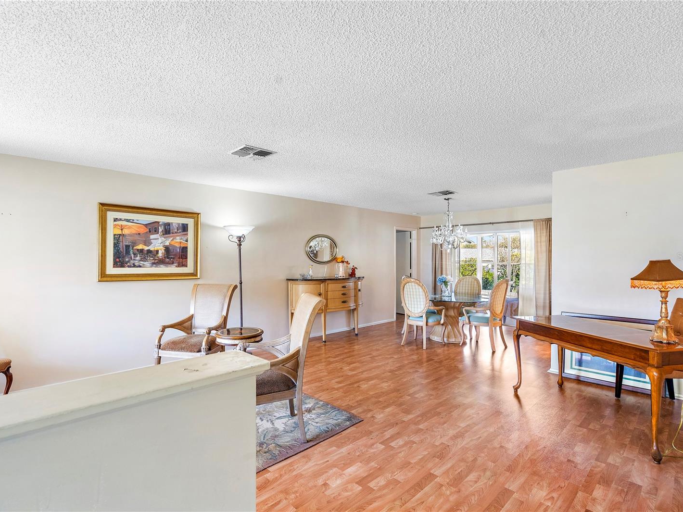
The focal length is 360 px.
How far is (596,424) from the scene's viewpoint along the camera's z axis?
8.97ft

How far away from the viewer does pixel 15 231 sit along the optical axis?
10.7 ft

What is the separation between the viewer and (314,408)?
299 cm

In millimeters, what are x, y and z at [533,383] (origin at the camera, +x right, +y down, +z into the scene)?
(1930, 1290, 3629)

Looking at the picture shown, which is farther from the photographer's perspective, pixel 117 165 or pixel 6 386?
pixel 117 165

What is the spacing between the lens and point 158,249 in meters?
4.12

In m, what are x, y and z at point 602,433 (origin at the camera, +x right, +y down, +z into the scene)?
(1.86, 1.27, 2.58)

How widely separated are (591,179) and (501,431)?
110 inches

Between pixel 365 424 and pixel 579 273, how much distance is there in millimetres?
2856

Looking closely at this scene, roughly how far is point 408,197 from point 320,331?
2607 mm

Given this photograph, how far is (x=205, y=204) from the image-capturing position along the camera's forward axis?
4.55 m

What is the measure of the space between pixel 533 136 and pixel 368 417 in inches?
102

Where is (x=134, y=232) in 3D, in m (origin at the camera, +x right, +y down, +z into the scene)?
(-2.31, -0.26, 3.93)

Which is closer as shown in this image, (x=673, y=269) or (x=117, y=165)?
(x=673, y=269)

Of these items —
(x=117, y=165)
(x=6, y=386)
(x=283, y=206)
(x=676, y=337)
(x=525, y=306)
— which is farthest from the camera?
(x=525, y=306)

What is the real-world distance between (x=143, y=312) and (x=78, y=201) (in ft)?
4.40

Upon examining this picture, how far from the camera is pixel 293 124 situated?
2.61 m

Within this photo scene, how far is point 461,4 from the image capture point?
141cm

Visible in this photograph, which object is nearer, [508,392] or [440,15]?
[440,15]

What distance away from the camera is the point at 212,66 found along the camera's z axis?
182 cm

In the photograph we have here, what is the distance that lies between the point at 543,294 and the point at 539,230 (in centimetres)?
114

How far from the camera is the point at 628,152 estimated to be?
3313 millimetres

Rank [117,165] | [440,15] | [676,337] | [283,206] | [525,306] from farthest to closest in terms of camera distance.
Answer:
[525,306], [283,206], [117,165], [676,337], [440,15]
